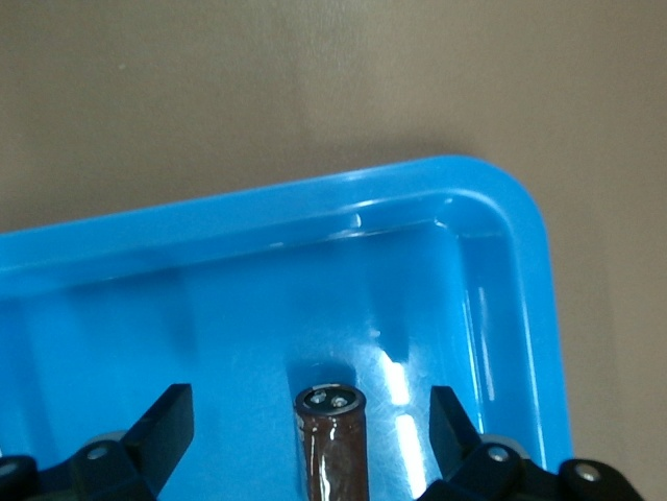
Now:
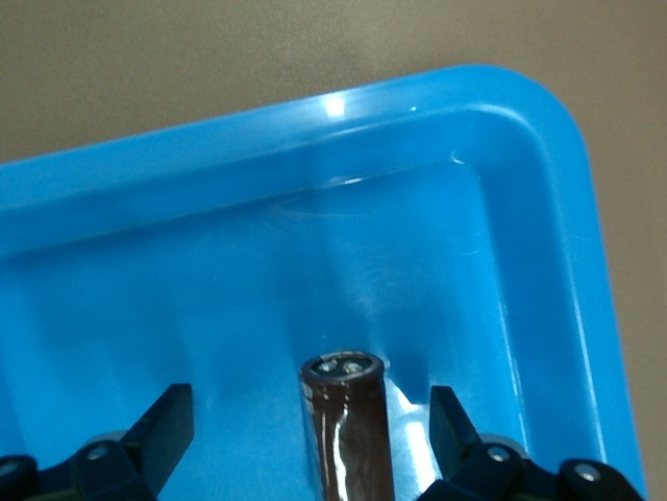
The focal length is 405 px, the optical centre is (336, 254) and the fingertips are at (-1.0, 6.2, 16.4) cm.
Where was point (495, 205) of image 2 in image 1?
[469, 262]
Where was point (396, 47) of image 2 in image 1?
[394, 129]
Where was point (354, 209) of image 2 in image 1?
[351, 261]
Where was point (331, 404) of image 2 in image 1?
[319, 434]
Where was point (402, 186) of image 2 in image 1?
[392, 244]
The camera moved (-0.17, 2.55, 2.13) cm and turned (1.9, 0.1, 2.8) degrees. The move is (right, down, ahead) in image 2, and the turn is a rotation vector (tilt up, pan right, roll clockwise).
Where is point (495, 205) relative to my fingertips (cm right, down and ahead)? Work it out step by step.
In image 1: (469, 262)
Lens distortion: small
Corrected for the turn = (469, 262) rotated by (-1.9, -0.1, -2.8) degrees = (469, 269)
Shift in y = 269 − 205 = 64 px
Pixels from centre = 269 − 254 = 15 px
Depth = (focal length × move down − pixels from centre × move ahead) ÷ shift = (405 × 2.55 − 15 × 2.13) ÷ 64 = (1032.75 − 31.95) ÷ 64 = 1000.8 ÷ 64 = 15.6 cm
Right of the camera = (x − centre x) × depth ÷ focal length = (495 − 336) × 15.6 ÷ 405 = 6.1 cm
Down from the camera = (y − centre y) × depth ÷ focal length = (205 − 254) × 15.6 ÷ 405 = -1.9 cm
Offset = (right, down, depth) − fingertips = (6.1, -1.9, 15.6) − (-1.0, 6.2, 16.4) = (7.1, -8.1, -0.8) cm
Would closing now pinch that exact spot? no
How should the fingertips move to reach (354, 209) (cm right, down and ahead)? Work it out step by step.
In image 1: (351, 261)
Lens distortion: small
Corrected for the turn = (351, 261) rotated by (-1.9, -0.1, -2.8) degrees = (351, 274)
Shift in y = 274 − 209 = 65 px
Pixels from centre = 274 − 254 = 20 px
Depth = (focal length × move down − pixels from centre × move ahead) ÷ shift = (405 × 2.55 − 20 × 2.13) ÷ 65 = (1032.75 − 42.6) ÷ 65 = 990.15 ÷ 65 = 15.2 cm
Right of the camera = (x − centre x) × depth ÷ focal length = (354 − 336) × 15.2 ÷ 405 = 0.7 cm
Down from the camera = (y − centre y) × depth ÷ focal length = (209 − 254) × 15.2 ÷ 405 = -1.7 cm
Offset = (right, down, depth) − fingertips = (0.7, -1.7, 15.2) − (-1.0, 6.2, 16.4) = (1.7, -7.9, -1.2) cm
Would closing now pinch that exact spot? no
